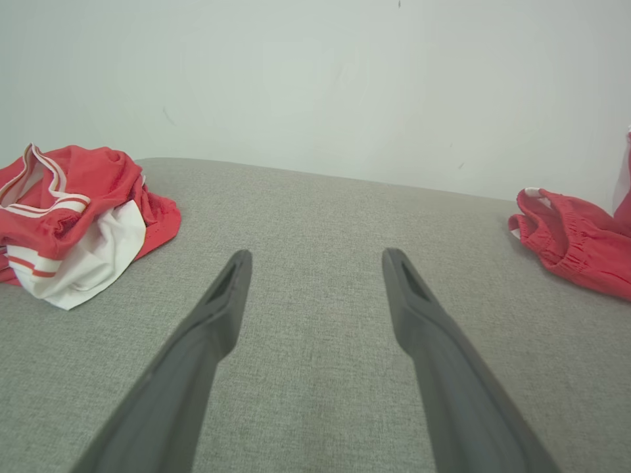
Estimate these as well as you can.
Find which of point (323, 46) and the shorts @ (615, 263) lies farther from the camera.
point (323, 46)
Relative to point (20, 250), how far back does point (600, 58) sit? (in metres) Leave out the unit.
0.318
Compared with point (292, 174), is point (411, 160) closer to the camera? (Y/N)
N
